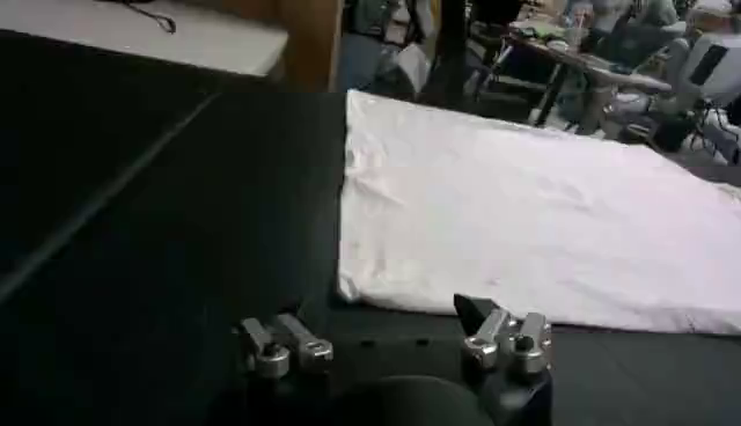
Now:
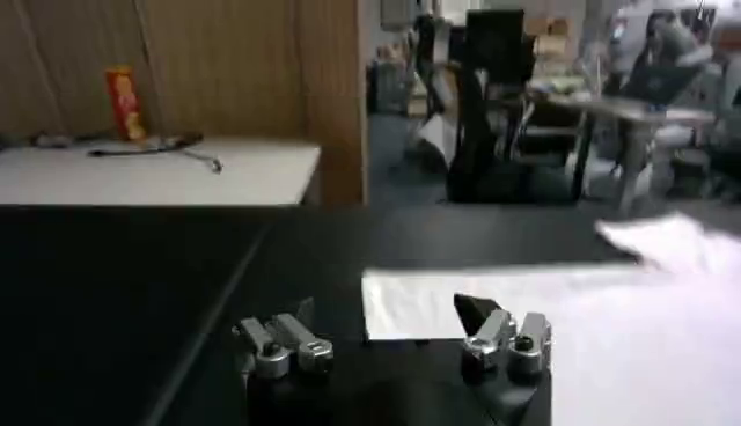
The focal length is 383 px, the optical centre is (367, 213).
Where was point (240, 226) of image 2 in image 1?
[191, 81]
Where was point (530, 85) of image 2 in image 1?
[513, 25]
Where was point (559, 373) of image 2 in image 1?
[486, 240]
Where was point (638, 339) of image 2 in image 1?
[560, 228]
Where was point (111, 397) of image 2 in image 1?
[31, 195]
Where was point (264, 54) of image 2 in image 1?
out of view
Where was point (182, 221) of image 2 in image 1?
[125, 65]
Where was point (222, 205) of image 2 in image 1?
[173, 60]
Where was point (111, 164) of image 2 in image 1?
out of view
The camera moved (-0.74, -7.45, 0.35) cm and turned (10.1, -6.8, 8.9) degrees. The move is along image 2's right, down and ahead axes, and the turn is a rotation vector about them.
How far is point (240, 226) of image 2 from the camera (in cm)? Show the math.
Same point in image 1: (191, 81)
Lens distortion: small
Corrected for the turn = (191, 81) rotated by (-10.1, 6.8, -8.9) degrees = (237, 180)
Shift in y = 180 − 226 = -46 px
Pixels from centre = 180 − 213 = -33 px
Depth = (focal length × move down − pixels from centre × move ahead) ÷ shift = (383 × (-7.45) − (-33) × 0.35) ÷ (-46) = (-2853.35 − (-11.55)) ÷ (-46) = -2841.8 ÷ (-46) = 61.8 cm
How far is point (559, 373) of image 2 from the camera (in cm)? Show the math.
Same point in image 1: (486, 240)
Lens distortion: small
Corrected for the turn = (486, 240) rotated by (-10.1, 6.8, -8.9) degrees = (550, 288)
Shift in y = 288 − 373 = -85 px
Pixels from centre = 288 − 213 = 75 px
Depth = (focal length × move down − pixels from centre × move ahead) ÷ shift = (383 × (-7.45) − 75 × 0.35) ÷ (-85) = (-2853.35 − 26.25) ÷ (-85) = -2879.6 ÷ (-85) = 33.9 cm
